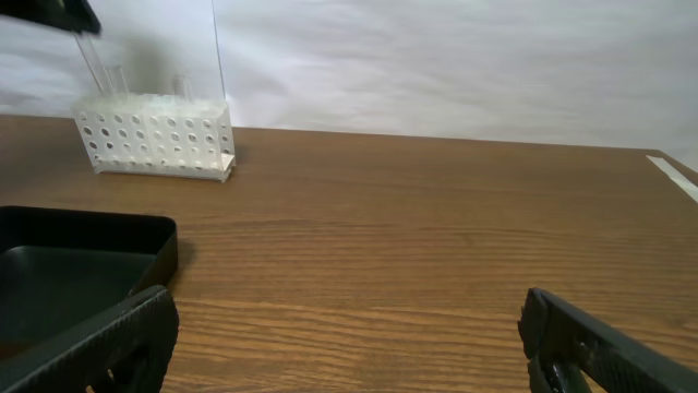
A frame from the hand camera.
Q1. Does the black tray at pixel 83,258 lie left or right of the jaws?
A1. left

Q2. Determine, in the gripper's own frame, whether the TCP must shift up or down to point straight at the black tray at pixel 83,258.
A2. down

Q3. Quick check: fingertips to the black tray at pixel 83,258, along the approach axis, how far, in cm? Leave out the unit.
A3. 19.5

